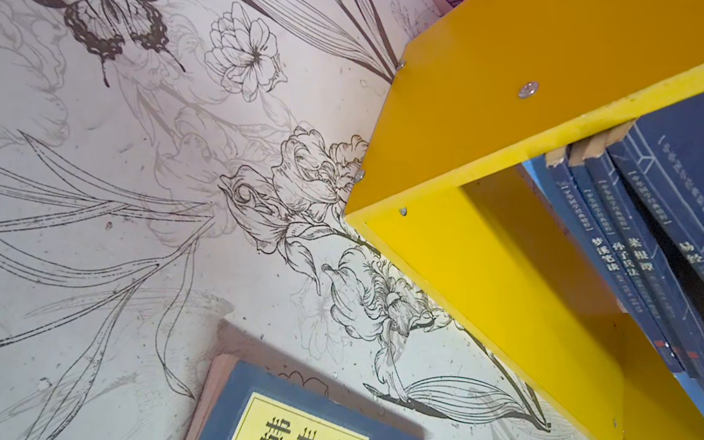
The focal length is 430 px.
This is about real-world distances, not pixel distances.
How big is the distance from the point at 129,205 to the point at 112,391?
0.279ft

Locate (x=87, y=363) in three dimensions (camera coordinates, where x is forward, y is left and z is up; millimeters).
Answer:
(188, 120, -61)

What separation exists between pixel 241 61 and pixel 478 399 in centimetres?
32.1

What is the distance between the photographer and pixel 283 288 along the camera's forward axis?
267mm

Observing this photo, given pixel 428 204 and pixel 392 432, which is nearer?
pixel 392 432

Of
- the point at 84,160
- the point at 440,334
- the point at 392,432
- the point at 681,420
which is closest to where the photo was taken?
the point at 84,160

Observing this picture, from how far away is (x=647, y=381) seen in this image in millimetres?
559

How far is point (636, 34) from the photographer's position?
197 mm

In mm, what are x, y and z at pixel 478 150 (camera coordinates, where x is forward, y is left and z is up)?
(238, -68, 34)

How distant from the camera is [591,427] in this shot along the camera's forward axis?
1.599ft

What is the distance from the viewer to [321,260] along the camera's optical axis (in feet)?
0.961

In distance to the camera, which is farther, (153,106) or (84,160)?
(153,106)

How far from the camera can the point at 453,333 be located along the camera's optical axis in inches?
14.69

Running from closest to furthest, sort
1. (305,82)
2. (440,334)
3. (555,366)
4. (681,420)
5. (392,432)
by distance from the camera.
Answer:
1. (392,432)
2. (305,82)
3. (440,334)
4. (555,366)
5. (681,420)

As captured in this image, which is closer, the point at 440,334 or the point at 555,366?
the point at 440,334

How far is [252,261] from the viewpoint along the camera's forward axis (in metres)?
0.257

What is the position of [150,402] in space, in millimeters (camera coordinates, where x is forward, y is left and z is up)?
(201, 98, -83)

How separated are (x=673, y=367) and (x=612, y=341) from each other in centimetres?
34.4

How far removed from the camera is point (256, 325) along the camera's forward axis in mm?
249

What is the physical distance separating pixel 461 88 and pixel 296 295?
0.168m

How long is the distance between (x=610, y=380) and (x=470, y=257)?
12.68 inches

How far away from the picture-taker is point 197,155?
0.821 feet

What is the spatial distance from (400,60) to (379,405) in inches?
11.25
